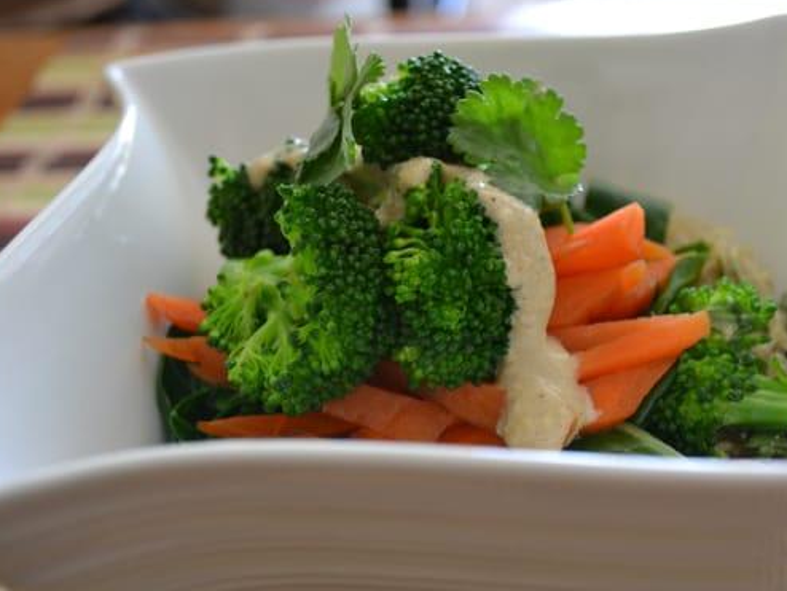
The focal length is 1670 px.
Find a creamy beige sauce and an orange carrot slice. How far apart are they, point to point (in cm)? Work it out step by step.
Creamy beige sauce: at (534, 295), depth ≈ 32.0 cm
Orange carrot slice: at (276, 426), depth ≈ 33.1 cm
Gap in the image plane ≈ 5.7 cm
Depth gap = 33.1 − 32.0 = 1.1 cm
Total distance = √(gap in the image plane² + depth gap²) = √(5.7² + 1.1²) = 5.8 cm
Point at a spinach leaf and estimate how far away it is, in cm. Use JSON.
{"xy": [191, 399], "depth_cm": 34.7}
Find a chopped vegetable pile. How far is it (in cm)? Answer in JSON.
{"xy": [473, 289], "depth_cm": 31.6}
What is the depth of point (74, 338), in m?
0.334
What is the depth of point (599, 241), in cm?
33.7
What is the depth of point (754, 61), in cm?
38.8
